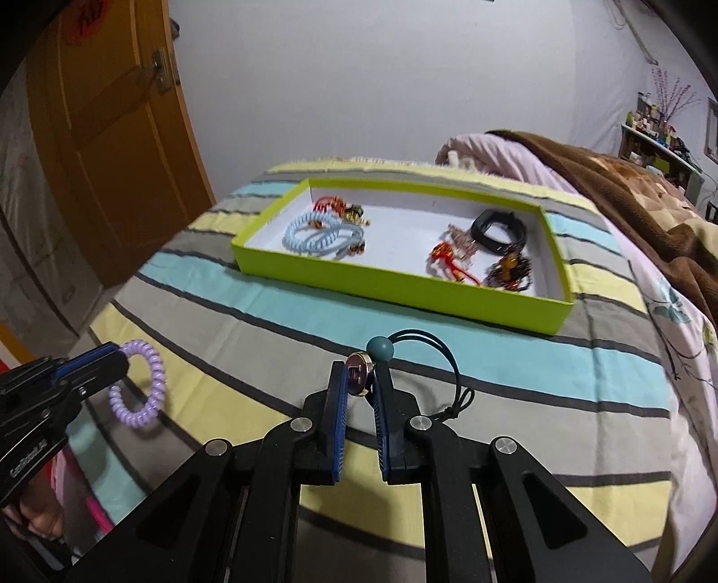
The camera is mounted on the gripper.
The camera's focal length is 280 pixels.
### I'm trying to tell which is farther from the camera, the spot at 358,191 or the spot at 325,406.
the spot at 358,191

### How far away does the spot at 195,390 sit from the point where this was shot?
around 0.164 m

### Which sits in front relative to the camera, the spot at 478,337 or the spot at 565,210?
the spot at 478,337

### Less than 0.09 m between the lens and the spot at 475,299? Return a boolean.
false

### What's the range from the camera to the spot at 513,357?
around 0.158 m

